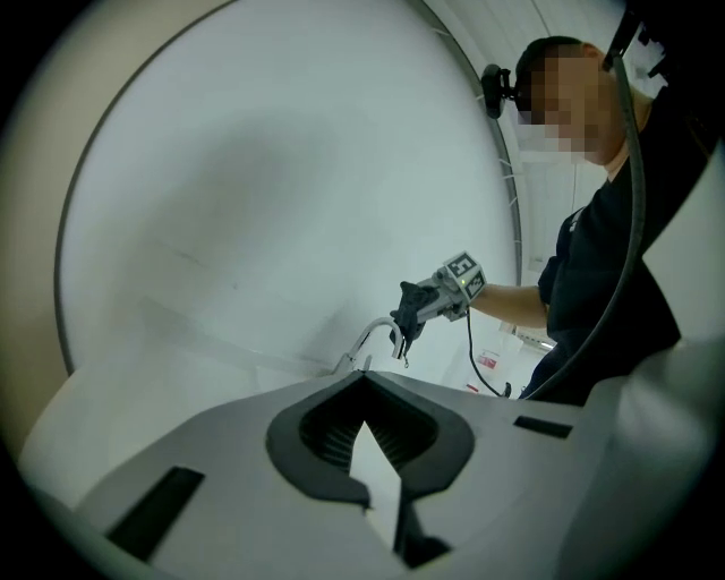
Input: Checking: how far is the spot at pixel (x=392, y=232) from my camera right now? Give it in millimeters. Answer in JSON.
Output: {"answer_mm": 532}
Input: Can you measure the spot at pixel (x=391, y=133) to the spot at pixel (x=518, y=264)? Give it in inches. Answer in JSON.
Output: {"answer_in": 107.5}
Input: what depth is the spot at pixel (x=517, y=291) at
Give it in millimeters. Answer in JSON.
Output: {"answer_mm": 347}
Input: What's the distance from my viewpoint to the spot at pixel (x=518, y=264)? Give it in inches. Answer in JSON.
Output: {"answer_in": 79.8}
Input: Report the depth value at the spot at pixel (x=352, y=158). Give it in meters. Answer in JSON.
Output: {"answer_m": 0.397}
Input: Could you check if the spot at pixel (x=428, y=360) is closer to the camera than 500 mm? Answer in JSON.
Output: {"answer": false}
